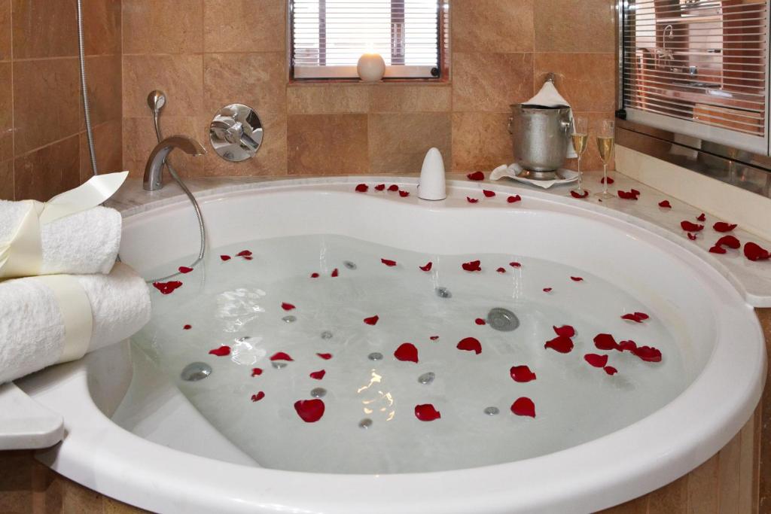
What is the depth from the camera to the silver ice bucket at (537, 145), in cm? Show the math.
Edges: (539, 105), (539, 178)
Actual size across the line of sight ≈ 26.4 cm
Apparent size = 178 - 105 = 73 px
Focal length ≈ 770 px
Depth = focal length × actual size / apparent size = 770 × 26.4 / 73 = 278.5 cm
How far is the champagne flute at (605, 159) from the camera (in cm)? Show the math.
Edges: (605, 119), (605, 196)
Actual size across the line of sight ≈ 25.1 cm
Apparent size = 196 - 119 = 77 px
Depth = focal length × actual size / apparent size = 770 × 25.1 / 77 = 251.0 cm
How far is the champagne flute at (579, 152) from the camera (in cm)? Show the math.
Edges: (580, 117), (579, 195)
Actual size across the line of sight ≈ 25.8 cm
Apparent size = √((580 - 579)² + (195 - 117)²) = 78 px
Depth = focal length × actual size / apparent size = 770 × 25.8 / 78 = 254.7 cm
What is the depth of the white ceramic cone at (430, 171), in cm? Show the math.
Edges: (432, 147), (432, 201)
Actual size across the line of sight ≈ 18.1 cm
Apparent size = 201 - 147 = 54 px
Depth = focal length × actual size / apparent size = 770 × 18.1 / 54 = 258.1 cm
